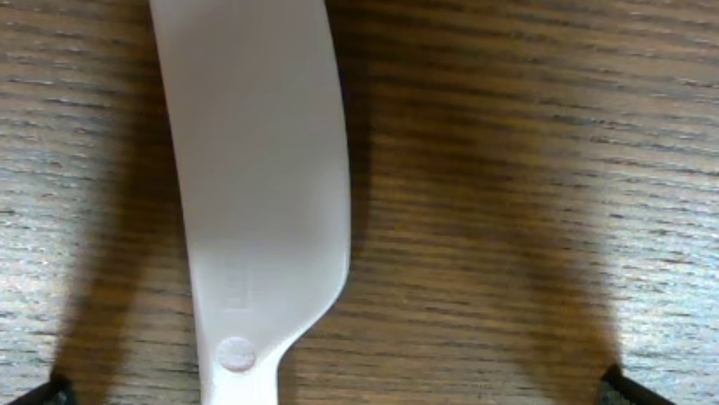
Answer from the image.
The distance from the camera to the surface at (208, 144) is 73 mm.
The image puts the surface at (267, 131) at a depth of 72 mm.
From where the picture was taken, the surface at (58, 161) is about 74 mm away.
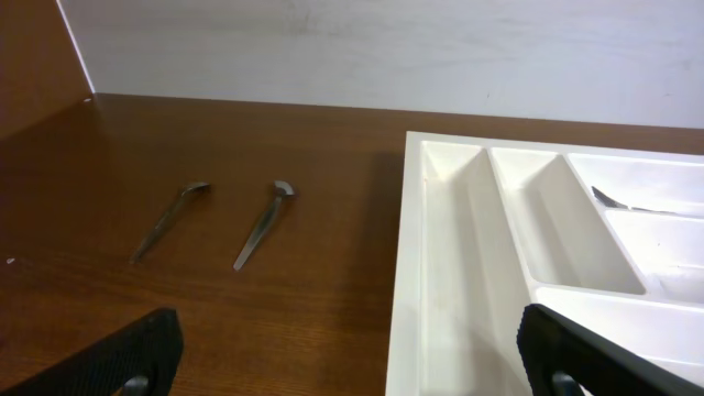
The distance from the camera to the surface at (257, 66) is 588 mm.
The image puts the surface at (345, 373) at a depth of 244 mm.
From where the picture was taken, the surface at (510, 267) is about 273 mm away.
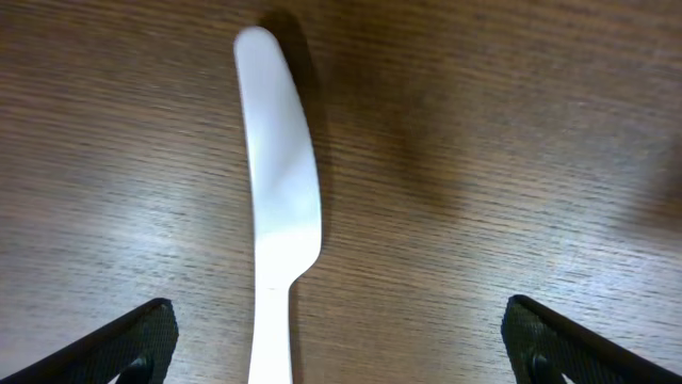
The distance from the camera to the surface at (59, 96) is 102 mm.
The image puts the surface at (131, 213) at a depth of 118 mm.
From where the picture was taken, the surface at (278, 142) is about 101 mm away.
